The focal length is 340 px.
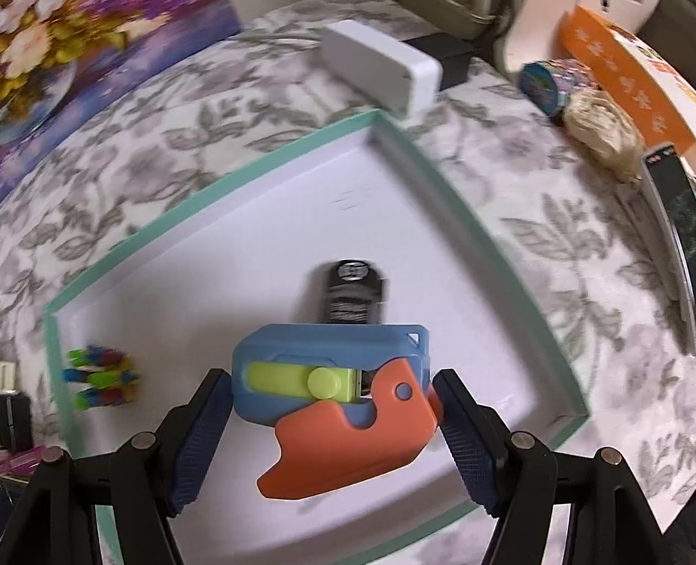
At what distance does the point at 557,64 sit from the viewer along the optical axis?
211 millimetres

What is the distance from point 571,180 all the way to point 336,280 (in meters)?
0.20

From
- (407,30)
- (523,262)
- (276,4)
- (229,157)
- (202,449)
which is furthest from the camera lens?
(276,4)

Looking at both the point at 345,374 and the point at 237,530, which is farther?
the point at 237,530

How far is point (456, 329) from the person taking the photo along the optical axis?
0.18 metres

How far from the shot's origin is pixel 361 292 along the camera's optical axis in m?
0.17

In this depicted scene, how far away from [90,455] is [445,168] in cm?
32.1

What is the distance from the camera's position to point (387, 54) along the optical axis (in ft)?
0.66

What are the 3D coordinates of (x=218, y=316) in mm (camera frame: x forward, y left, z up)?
(194, 79, -21)

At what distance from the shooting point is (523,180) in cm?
21.3

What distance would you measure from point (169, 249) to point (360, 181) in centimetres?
14.0

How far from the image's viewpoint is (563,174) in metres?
0.21

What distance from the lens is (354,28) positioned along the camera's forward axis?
221 millimetres

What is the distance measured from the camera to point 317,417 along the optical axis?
0.317ft

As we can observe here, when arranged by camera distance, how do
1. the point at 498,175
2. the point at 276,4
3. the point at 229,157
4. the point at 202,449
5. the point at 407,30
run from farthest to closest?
1. the point at 276,4
2. the point at 407,30
3. the point at 229,157
4. the point at 498,175
5. the point at 202,449

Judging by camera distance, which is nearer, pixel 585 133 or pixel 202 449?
pixel 202 449

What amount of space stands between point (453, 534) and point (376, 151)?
0.823ft

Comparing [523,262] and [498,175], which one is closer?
[523,262]

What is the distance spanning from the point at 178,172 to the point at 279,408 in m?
0.22

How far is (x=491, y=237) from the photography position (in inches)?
6.62

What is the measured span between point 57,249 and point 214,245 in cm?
18.7

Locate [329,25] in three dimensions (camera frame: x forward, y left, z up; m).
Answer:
(0.224, 0.012, 0.220)

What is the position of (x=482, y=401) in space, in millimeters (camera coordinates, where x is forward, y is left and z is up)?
(167, -75, -65)
